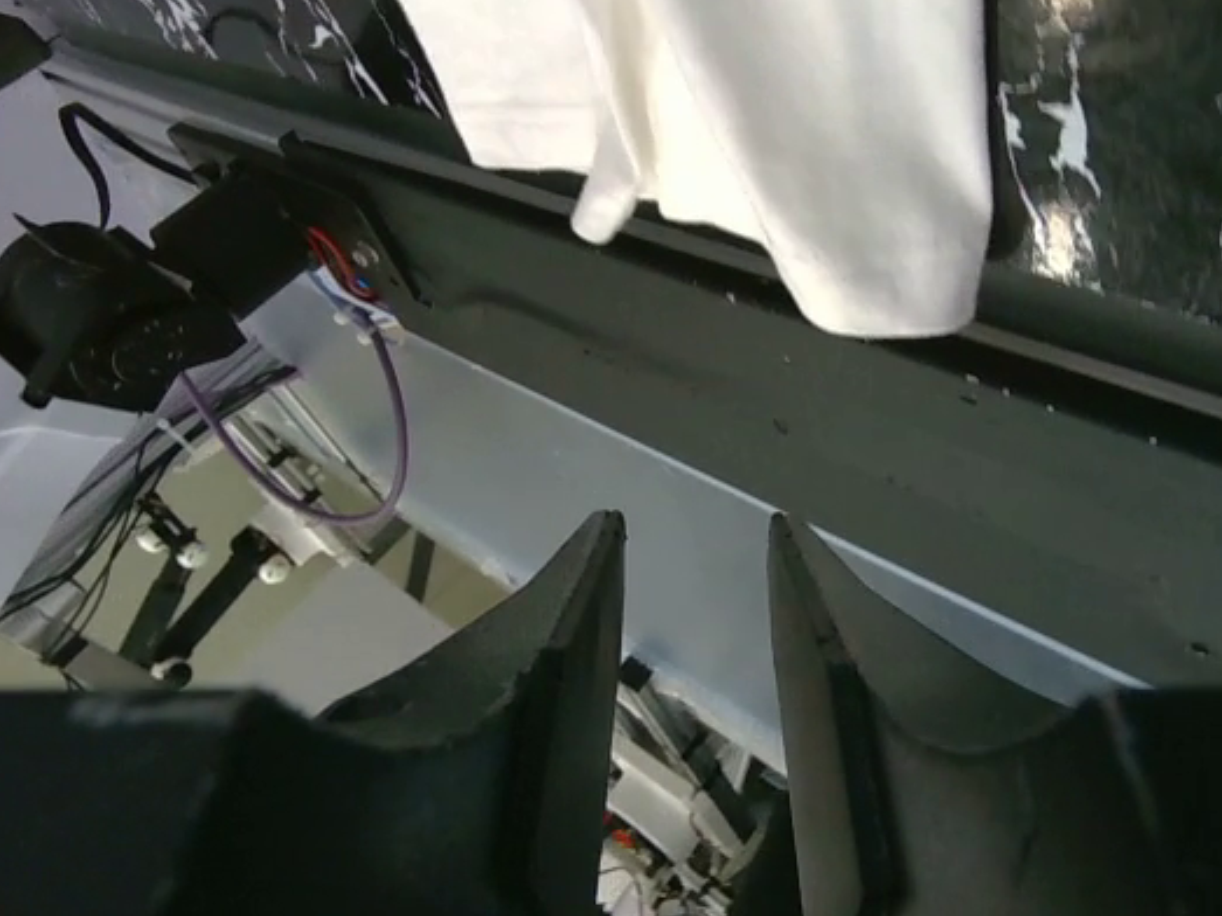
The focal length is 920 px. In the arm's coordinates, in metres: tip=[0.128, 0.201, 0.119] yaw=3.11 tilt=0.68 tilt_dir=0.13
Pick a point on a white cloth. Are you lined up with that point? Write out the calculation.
White cloth: at (730, 31)
Going straight down, the gripper lands at: (1018, 162)
Gap right in the picture ≈ -0.063 m
Gap up in the picture ≈ 0.018 m
Picture right, in the arm's axes = (cos(yaw), sin(yaw)) = (cos(3.11), sin(3.11)) = (-1.000, 0.032)
Picture up, in the arm's axes = (-sin(yaw), cos(yaw)) = (-0.032, -1.000)
Move = gap right × picture right + gap up × picture up = -0.063 × (-1.000, 0.032) + 0.018 × (-0.032, -1.000) = (0.062, -0.020) m
Goal = tip + move = (0.128, 0.201) + (0.062, -0.020) = (0.190, 0.181) m
Length of the move = √(0.062² + (-0.020)²) = 0.065 m
Lined up (within 0.02 m)? 0.065 ≥ 0.02, so no
